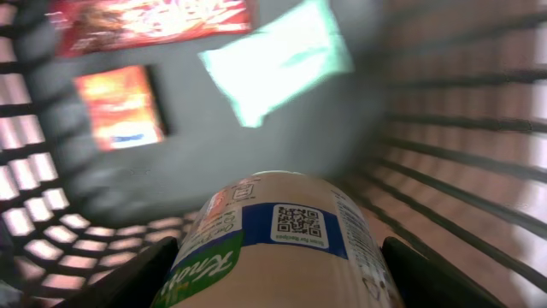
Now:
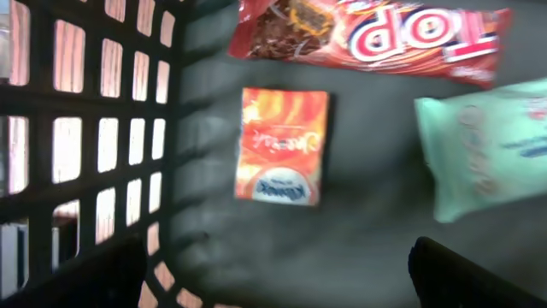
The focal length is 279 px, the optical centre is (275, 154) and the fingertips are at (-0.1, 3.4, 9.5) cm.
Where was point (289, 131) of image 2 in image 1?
[121, 97]
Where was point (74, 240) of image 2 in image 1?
out of view
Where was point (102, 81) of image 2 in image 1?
out of view
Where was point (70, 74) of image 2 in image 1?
out of view
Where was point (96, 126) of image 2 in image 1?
out of view
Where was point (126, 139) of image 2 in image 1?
out of view
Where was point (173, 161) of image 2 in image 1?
[49, 143]
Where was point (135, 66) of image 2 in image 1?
out of view
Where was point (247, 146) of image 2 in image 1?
[95, 115]
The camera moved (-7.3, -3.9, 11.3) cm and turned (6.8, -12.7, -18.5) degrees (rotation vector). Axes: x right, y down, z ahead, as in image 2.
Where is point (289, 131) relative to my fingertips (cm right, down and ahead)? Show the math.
Same point in image 1: (121, 97)
Lens distortion: small
Without the rotation = (121, 97) rotated by (-6.8, 12.7, 18.5) degrees = (213, 102)
Parallax in x = 213 - 289 = -76 px
Pixels from centre = 213 - 275 = -62 px
Depth = (focal length * move right - pixels from centre * move ahead) / parallax = (279 * (-7.3) - (-62) * 11.3) / (-76) = (-2036.7 - (-700.6)) / (-76) = -1336.1 / (-76) = 17.6 cm
Right of the camera = (x - centre x) * depth / focal length = (289 - 275) * 17.6 / 279 = 0.9 cm
Down from the camera = (y - centre y) * depth / focal length = (131 - 154) * 17.6 / 279 = -1.5 cm
Offset = (right, down, depth) - fingertips = (0.9, -1.5, 17.6) - (-0.1, 3.4, 9.5) = (1.0, -4.9, 8.1) cm
Is that point where the fingertips would close? no
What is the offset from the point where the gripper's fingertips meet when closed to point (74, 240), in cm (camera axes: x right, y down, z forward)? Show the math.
Same point in image 1: out of view, so can't triangulate
Depth ~ 11.8 cm
Right of the camera = (x - centre x) * depth / focal length = (74 - 275) * 11.8 / 279 = -8.5 cm
Down from the camera = (y - centre y) * depth / focal length = (240 - 154) * 11.8 / 279 = 3.6 cm
Offset = (right, down, depth) - fingertips = (-8.5, 3.6, 11.8) - (-0.1, 3.4, 9.5) = (-8.4, 0.2, 2.3) cm
Is that point where the fingertips would close? no
